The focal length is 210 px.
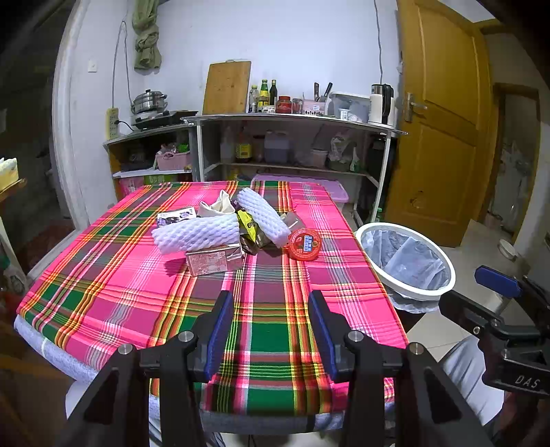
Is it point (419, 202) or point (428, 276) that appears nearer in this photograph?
point (428, 276)

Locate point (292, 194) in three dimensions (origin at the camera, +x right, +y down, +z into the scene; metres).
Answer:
(0.047, -0.113, 0.514)

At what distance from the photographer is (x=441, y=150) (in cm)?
92.2

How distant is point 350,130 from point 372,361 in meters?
1.31

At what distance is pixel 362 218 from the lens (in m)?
1.41

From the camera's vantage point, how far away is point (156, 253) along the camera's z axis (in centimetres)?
30.2

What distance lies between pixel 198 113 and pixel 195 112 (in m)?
0.11

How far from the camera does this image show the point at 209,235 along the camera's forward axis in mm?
247

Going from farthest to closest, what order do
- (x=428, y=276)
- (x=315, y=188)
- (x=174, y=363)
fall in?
(x=315, y=188), (x=428, y=276), (x=174, y=363)

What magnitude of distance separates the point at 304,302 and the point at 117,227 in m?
0.41

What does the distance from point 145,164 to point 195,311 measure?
1.34 m

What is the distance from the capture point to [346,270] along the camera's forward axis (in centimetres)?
28.2

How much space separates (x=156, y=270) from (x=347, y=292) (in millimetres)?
259

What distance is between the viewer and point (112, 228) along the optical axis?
363 mm

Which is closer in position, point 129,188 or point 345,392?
point 345,392

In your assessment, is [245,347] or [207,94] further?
[207,94]

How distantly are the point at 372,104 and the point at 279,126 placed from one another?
635 mm

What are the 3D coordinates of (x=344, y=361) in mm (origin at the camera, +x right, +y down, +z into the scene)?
(26, 44, 64)

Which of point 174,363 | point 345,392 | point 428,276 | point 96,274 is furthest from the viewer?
point 428,276

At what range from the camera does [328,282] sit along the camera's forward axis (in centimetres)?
25.9

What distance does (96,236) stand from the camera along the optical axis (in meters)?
0.33

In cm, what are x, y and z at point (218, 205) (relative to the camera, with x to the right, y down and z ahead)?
(-7.6, -5.0, 29.0)

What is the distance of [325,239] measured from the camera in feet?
1.15
